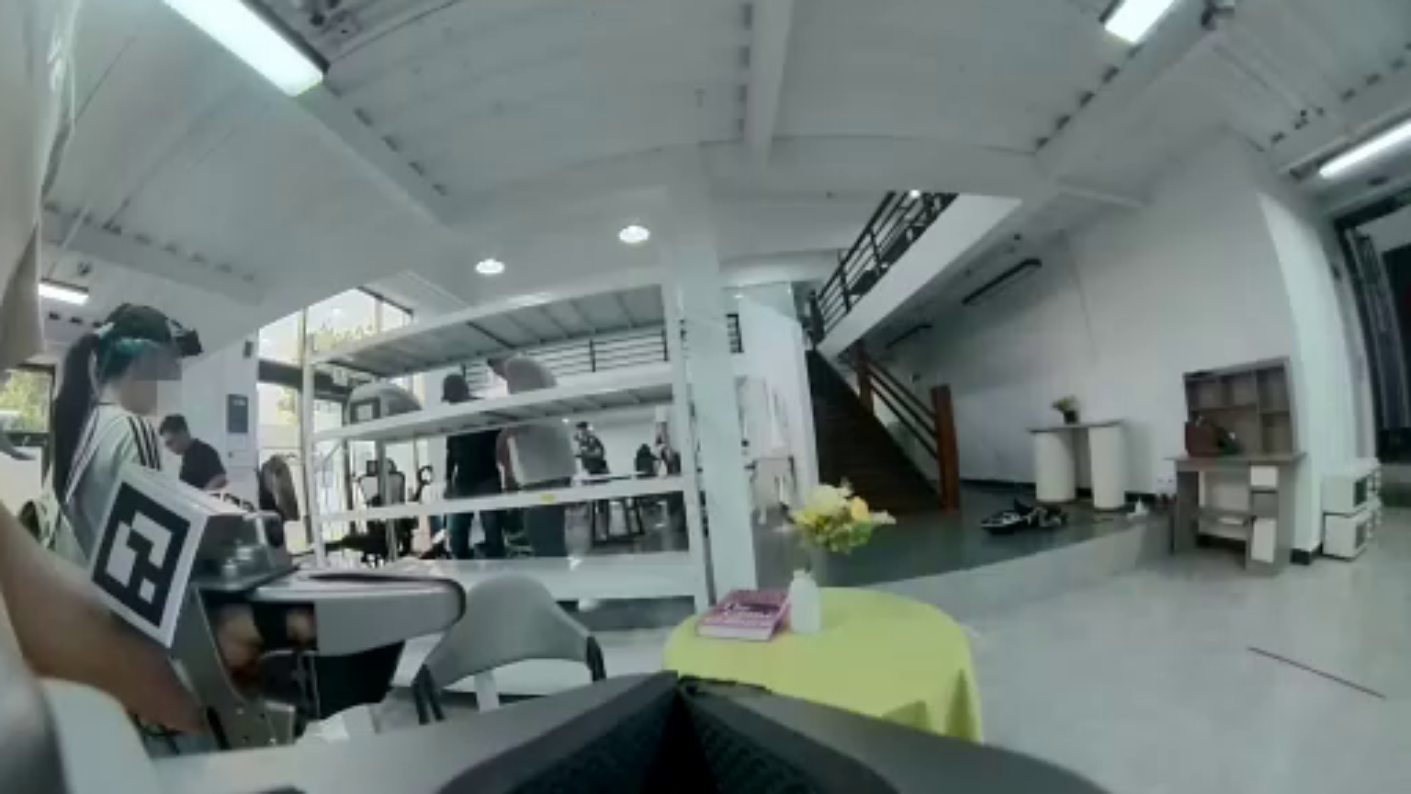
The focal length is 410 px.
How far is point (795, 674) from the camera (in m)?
0.677
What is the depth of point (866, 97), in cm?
168.0
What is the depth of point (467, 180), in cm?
207.1
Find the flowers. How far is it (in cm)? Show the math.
Position in the image: (836, 519)
Edge pixels: (806, 502), (866, 542)
Apparent size = sqrt((866 - 806)^2 + (542 - 502)^2) = 72 px
True size ≈ 14.2 cm
Distance = focal length * true size / apparent size = 410 * 14.2 / 72 = 80.9 cm
